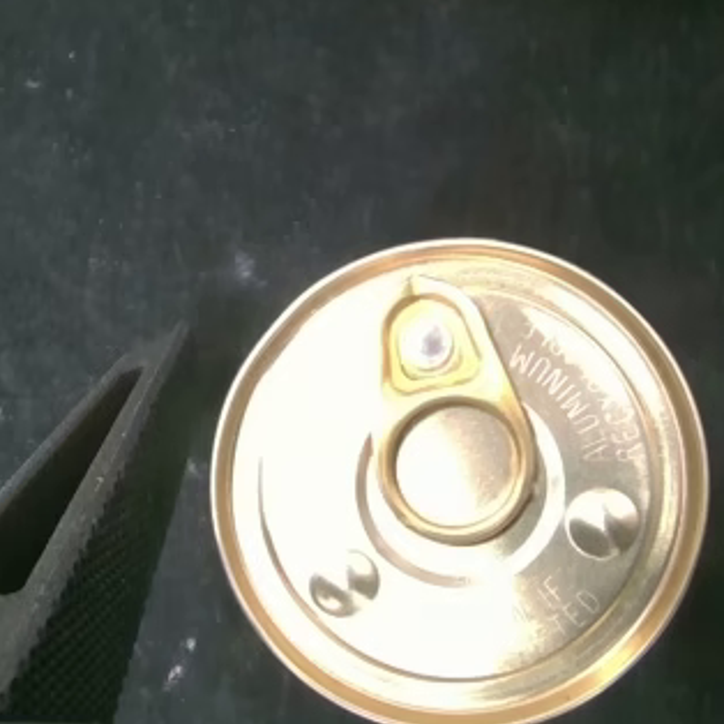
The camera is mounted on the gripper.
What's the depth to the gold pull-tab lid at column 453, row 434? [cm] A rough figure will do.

10 centimetres.

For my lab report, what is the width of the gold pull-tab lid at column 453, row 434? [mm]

19 millimetres.

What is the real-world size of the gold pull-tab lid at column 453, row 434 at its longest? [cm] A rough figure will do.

3 centimetres.

